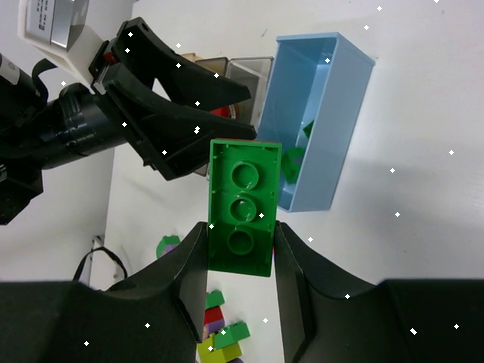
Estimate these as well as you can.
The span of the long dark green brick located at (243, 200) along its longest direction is 6 cm.
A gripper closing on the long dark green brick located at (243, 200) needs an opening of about 3 cm.
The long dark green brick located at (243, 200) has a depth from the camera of 14 cm.
